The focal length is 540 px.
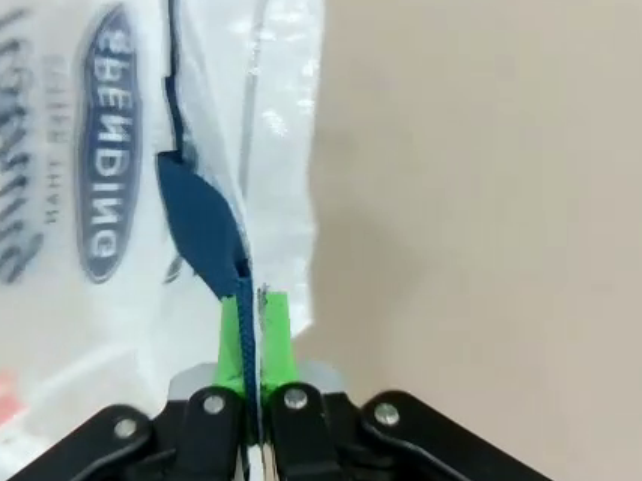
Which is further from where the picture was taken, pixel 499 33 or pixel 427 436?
pixel 499 33

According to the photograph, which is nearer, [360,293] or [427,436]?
[427,436]

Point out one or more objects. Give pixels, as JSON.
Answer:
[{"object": "navy handle", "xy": [200, 215]}]

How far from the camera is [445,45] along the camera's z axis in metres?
0.399

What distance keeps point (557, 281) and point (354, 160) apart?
18.7 centimetres

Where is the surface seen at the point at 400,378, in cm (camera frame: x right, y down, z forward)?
(6.2, 10.5, 40.7)

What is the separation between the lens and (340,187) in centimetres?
40.3

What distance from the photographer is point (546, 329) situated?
0.406 meters

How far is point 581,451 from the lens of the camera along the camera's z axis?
0.410m

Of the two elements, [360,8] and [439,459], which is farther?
[360,8]

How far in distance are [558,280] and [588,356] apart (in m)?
0.072

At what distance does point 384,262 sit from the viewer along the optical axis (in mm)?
404

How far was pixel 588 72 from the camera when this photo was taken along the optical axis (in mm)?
398

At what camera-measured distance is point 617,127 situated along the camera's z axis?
39.9 centimetres

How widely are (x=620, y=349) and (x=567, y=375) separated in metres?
0.053

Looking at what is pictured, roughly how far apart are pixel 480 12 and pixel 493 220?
0.166 metres

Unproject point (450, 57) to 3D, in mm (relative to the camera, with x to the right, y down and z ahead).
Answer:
(102, -140, 399)

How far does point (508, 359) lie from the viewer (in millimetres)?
406
